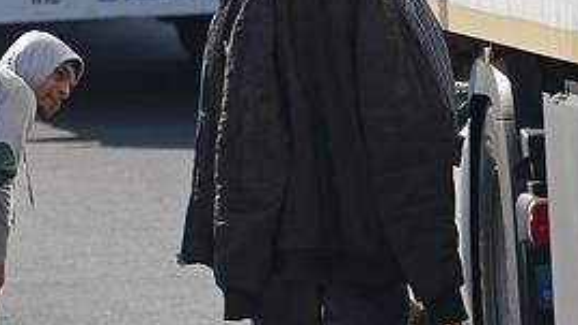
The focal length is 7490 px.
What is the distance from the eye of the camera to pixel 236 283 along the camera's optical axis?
16.8 metres

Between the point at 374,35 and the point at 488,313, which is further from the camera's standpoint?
the point at 488,313

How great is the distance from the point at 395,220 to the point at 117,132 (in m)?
23.4

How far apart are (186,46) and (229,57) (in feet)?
95.0

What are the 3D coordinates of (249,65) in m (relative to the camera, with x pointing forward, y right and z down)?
(16.73, -0.09, -0.22)

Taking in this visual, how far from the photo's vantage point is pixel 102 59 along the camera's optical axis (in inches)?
1901

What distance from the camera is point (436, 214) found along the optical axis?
16.7 m

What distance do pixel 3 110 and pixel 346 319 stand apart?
219cm

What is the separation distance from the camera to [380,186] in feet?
54.7

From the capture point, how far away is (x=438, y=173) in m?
16.7

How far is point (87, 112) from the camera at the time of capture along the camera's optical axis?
138ft

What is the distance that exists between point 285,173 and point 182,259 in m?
0.60

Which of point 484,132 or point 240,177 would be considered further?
point 484,132

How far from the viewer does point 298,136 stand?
55.1 ft

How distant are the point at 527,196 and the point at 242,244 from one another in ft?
11.4

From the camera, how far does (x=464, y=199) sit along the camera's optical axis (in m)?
21.9

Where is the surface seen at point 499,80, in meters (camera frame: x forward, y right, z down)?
(20.78, 0.58, -0.23)

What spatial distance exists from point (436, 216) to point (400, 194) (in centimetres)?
11

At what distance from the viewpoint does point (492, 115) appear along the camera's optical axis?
20871 millimetres

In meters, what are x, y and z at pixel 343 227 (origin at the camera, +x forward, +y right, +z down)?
(16.80, 0.12, 0.15)

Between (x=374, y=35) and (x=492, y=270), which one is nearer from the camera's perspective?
(x=374, y=35)
